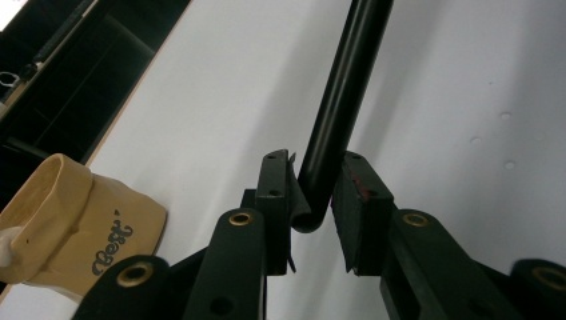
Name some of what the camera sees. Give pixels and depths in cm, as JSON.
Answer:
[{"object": "cup", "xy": [66, 220], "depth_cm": 16.2}]

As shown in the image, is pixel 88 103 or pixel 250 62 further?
pixel 88 103

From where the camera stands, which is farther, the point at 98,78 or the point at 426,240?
the point at 98,78

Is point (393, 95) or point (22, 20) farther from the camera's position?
point (22, 20)

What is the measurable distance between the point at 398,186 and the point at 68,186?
17.9 centimetres

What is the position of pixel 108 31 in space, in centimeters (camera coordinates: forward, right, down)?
(148.3, -90.1, -66.8)

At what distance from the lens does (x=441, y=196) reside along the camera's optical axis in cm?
11.6

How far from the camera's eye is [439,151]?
126mm

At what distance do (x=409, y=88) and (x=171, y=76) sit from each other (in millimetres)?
311

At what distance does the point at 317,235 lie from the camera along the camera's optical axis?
0.139 m

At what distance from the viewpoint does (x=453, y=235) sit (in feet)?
0.352

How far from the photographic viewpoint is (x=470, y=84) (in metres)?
0.133

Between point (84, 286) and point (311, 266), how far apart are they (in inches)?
5.58

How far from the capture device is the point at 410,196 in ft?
0.405

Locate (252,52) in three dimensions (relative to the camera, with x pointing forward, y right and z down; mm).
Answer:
(272, -29, -101)

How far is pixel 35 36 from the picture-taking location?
4.511ft

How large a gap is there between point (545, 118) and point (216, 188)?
0.176 metres

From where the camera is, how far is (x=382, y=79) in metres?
0.165
